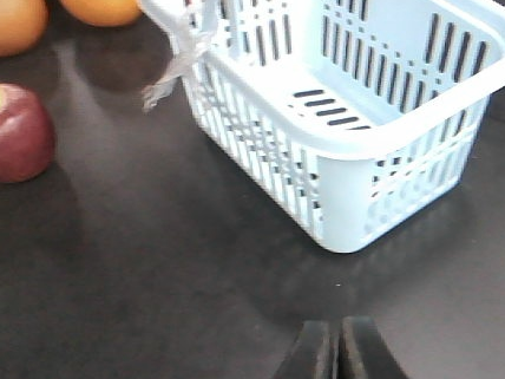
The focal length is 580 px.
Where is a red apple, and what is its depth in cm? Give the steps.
Location: (12, 125)
Edges: (13, 85), (13, 182)
Size in the image = 182 − 85 = 97 px
Actual size ≈ 8.1 cm
Depth = focal length × actual size ÷ size in the image = 580 × 8.1 ÷ 97 = 48.4 cm
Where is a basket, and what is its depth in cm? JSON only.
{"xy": [342, 73], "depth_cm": 58.7}
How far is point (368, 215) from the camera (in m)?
0.42
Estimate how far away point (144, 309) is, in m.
0.43
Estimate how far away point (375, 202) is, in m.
0.42
